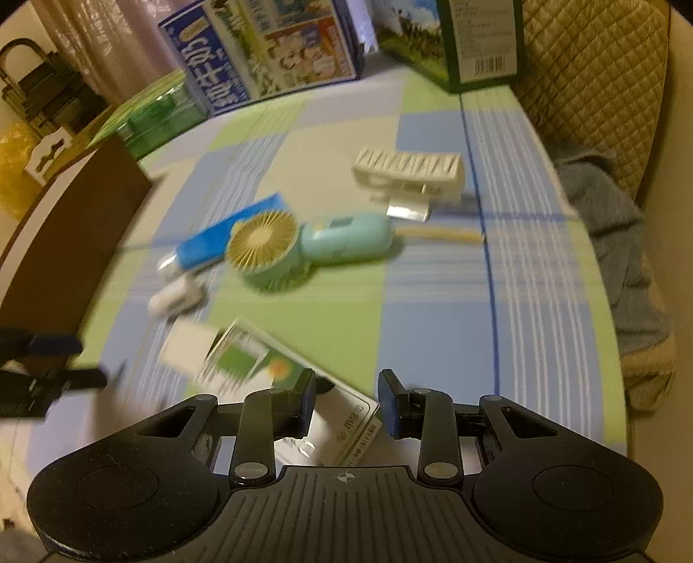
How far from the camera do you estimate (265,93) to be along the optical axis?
1.482ft

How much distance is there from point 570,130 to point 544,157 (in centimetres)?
37.3

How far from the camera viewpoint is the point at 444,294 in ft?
0.710

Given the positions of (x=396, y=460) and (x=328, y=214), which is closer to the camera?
(x=396, y=460)

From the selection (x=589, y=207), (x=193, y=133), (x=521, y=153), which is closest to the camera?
(x=521, y=153)

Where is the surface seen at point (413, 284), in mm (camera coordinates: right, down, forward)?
(48, -10, 227)

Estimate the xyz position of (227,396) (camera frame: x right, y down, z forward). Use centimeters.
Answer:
(-7.3, 6.0, 18.5)

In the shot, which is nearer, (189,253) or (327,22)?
(189,253)

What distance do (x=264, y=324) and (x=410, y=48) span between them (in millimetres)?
429

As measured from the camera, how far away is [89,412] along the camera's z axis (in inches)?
9.59

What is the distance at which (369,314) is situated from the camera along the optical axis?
22.5 centimetres

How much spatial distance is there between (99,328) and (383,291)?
32.9cm

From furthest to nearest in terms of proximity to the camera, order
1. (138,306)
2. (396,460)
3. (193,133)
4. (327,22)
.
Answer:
(193,133) → (327,22) → (138,306) → (396,460)

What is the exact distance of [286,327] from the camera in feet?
0.778

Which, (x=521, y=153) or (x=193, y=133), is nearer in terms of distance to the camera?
(x=521, y=153)

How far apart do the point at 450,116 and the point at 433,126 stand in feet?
0.101

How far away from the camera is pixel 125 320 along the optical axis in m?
0.294

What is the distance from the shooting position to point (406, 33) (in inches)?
13.42

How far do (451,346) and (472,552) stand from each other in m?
0.169

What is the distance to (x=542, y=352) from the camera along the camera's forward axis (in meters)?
0.177

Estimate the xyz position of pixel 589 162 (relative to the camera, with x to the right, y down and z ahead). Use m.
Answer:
(0.455, -0.253, 0.437)

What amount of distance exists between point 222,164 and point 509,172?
0.347 meters

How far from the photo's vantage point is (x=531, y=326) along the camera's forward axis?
0.187m
